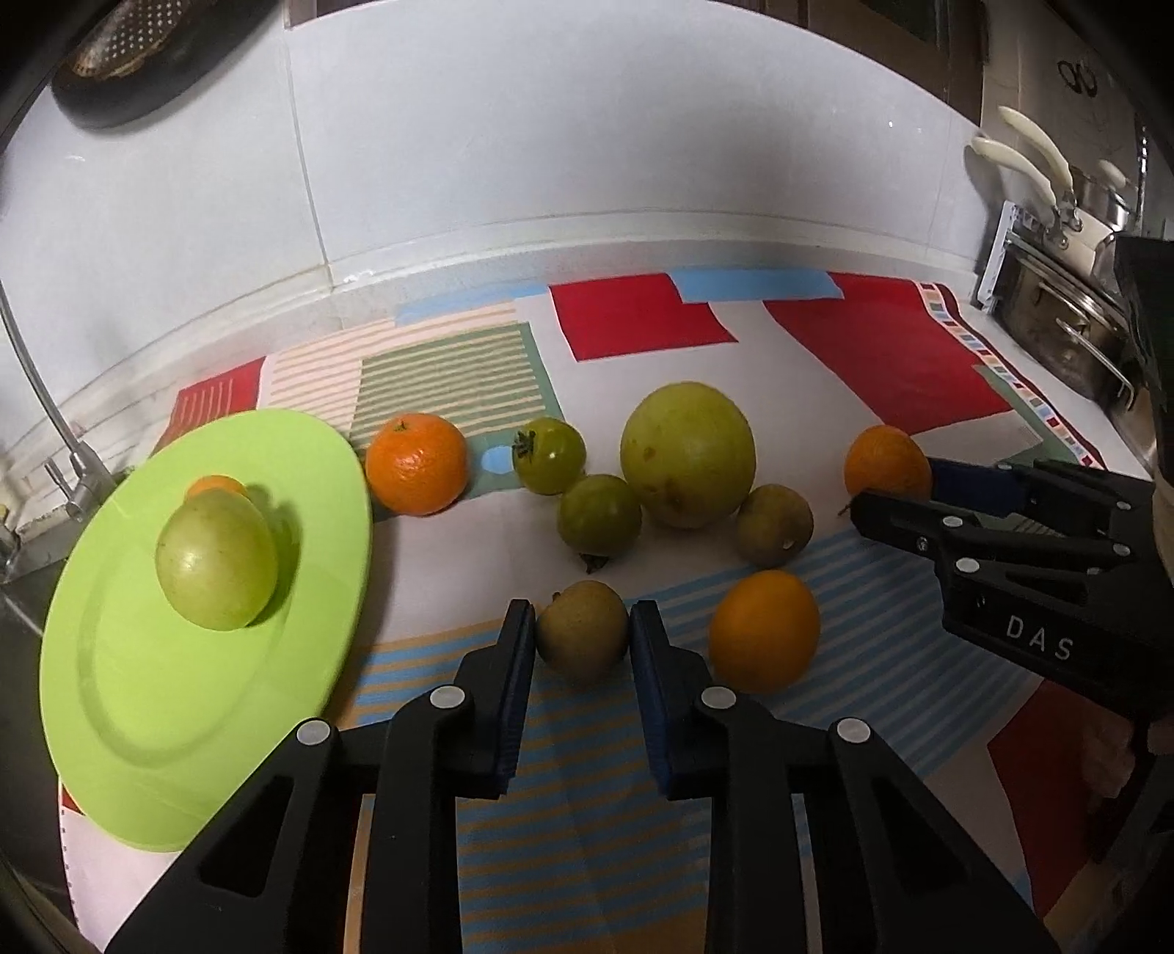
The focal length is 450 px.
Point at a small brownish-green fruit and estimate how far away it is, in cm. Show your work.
Location: (584, 637)
Endpoints: (549, 667), (618, 595)
Apparent span = √((618 − 549)² + (667 − 595)²) = 100 px
Real span ≈ 2.6 cm
Distance = focal length × real span / apparent span = 450 × 2.6 / 100 = 11.7 cm
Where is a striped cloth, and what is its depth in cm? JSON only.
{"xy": [866, 368], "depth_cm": 24.4}
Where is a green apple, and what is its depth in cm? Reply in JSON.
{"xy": [217, 569], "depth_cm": 10.9}
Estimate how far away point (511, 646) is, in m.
0.10
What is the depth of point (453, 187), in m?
0.23
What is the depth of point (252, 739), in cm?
9.6
